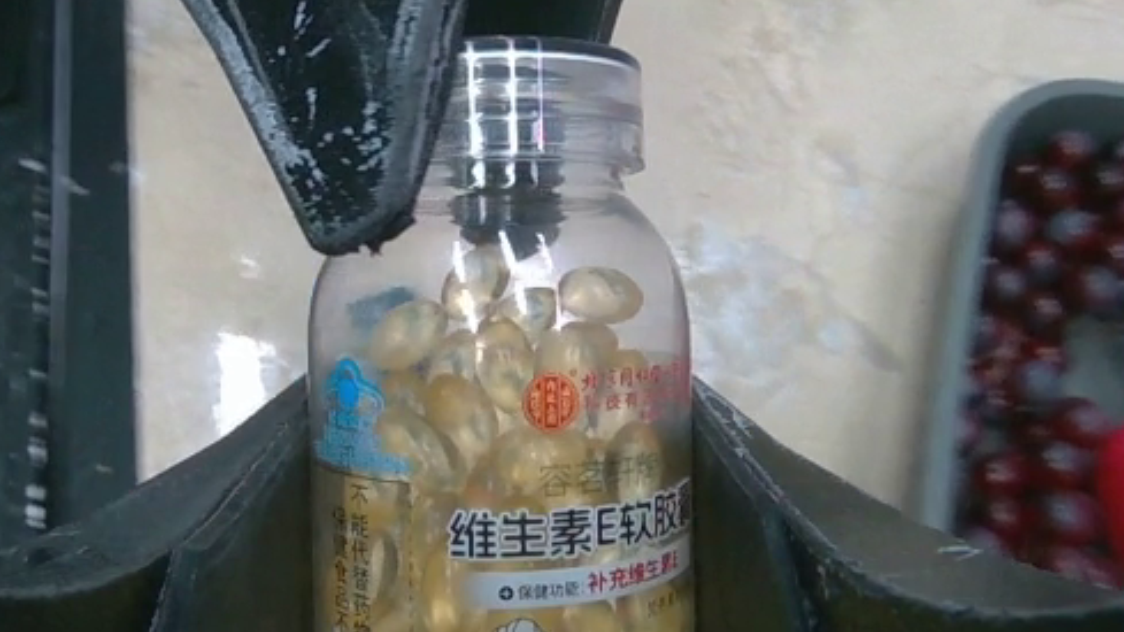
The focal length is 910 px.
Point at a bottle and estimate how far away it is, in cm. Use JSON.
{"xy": [499, 361], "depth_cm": 10.2}
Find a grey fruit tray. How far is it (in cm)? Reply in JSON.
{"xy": [1111, 371], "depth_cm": 40.3}
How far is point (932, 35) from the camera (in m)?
0.490
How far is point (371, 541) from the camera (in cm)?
10.3
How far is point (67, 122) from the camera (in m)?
0.455
